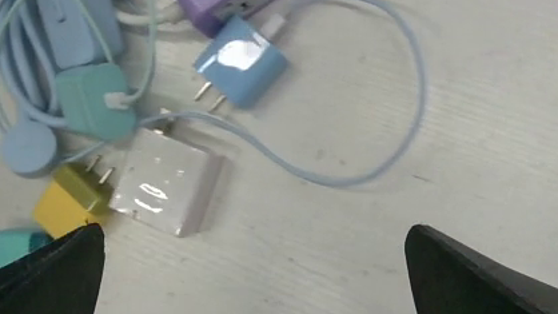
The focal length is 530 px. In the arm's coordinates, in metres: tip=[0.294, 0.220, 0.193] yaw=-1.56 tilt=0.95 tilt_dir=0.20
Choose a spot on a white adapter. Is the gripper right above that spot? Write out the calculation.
White adapter: at (171, 187)
Where the gripper would land: (332, 218)
Gap right in the picture ≈ -0.094 m
Gap up in the picture ≈ 0.018 m
Picture right, in the arm's axes = (cos(yaw), sin(yaw)) = (cos(-1.56), sin(-1.56)) = (0.011, -1.000)
Picture up, in the arm's axes = (-sin(yaw), cos(yaw)) = (1.000, 0.011)
Move = gap right × picture right + gap up × picture up = -0.094 × (0.011, -1.000) + 0.018 × (1.000, 0.011) = (0.017, 0.094) m
Target = tip + move = (0.294, 0.220) + (0.017, 0.094) = (0.311, 0.314) m
Length of the move = √(0.017² + 0.094²) = 0.096 m
Lined up (within 0.02 m)? 0.096 ≥ 0.02, so no
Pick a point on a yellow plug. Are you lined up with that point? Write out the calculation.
Yellow plug: at (72, 199)
Where the gripper would land: (332, 218)
Gap right in the picture ≈ -0.163 m
Gap up in the picture ≈ 0.011 m
Picture right, in the arm's axes = (cos(yaw), sin(yaw)) = (cos(-1.56), sin(-1.56)) = (0.011, -1.000)
Picture up, in the arm's axes = (-sin(yaw), cos(yaw)) = (1.000, 0.011)
Move = gap right × picture right + gap up × picture up = -0.163 × (0.011, -1.000) + 0.011 × (1.000, 0.011) = (0.009, 0.163) m
Target = tip + move = (0.294, 0.220) + (0.009, 0.163) = (0.303, 0.383) m
Length of the move = √(0.009² + 0.163²) = 0.163 m
Lined up (within 0.02 m)? 0.163 ≥ 0.02, so no
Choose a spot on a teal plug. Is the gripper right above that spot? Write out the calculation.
Teal plug: at (95, 102)
Where the gripper would land: (332, 218)
Gap right in the picture ≈ -0.129 m
Gap up in the picture ≈ 0.067 m
Picture right, in the arm's axes = (cos(yaw), sin(yaw)) = (cos(-1.56), sin(-1.56)) = (0.011, -1.000)
Picture up, in the arm's axes = (-sin(yaw), cos(yaw)) = (1.000, 0.011)
Move = gap right × picture right + gap up × picture up = -0.129 × (0.011, -1.000) + 0.067 × (1.000, 0.011) = (0.066, 0.130) m
Target = tip + move = (0.294, 0.220) + (0.066, 0.130) = (0.360, 0.350) m
Length of the move = √(0.066² + 0.130²) = 0.146 m
Lined up (within 0.02 m)? 0.146 ≥ 0.02, so no
